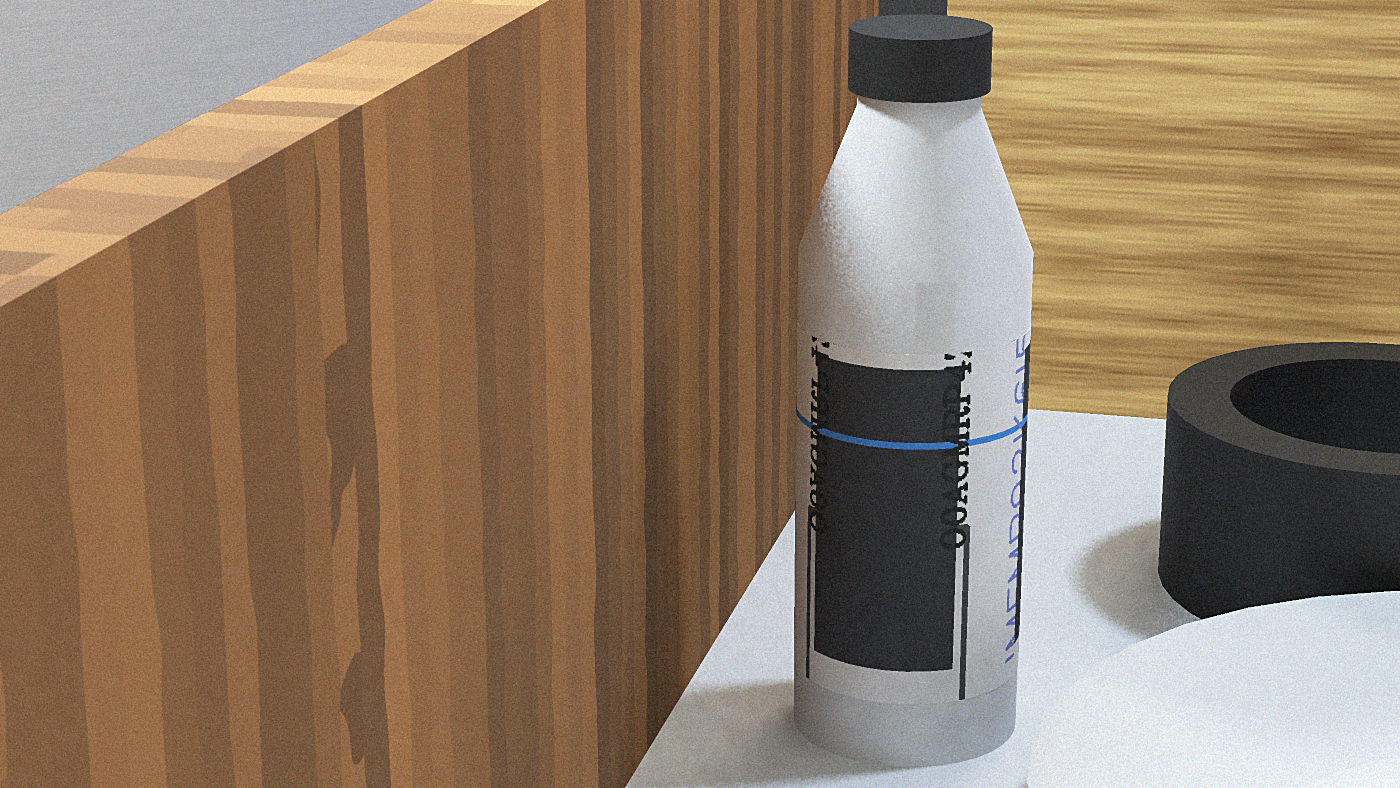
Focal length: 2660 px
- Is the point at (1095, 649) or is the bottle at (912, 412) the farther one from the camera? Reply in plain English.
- Between the point at (1095, 649) and the bottle at (912, 412), the greater distance from the camera belongs to the point at (1095, 649).
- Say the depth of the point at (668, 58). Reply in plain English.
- The image puts the point at (668, 58) at a depth of 562mm.
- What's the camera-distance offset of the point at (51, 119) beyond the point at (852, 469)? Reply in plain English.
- Taking the point at (852, 469) as the reference, the point at (51, 119) is farther away by 2602mm.
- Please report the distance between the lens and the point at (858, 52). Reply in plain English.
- The estimated depth of the point at (858, 52) from the camera is 550mm.
